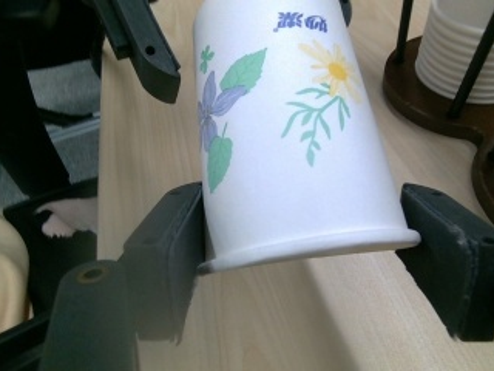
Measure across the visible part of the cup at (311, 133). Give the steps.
True size: about 4.0 cm
Edge pixels: (199, 136), (377, 132)
Size in the image = sqrt((377 - 199)^2 + (136 - 132)^2) = 178 px
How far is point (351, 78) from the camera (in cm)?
7.7
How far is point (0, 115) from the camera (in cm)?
35.9
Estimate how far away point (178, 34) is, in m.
0.324
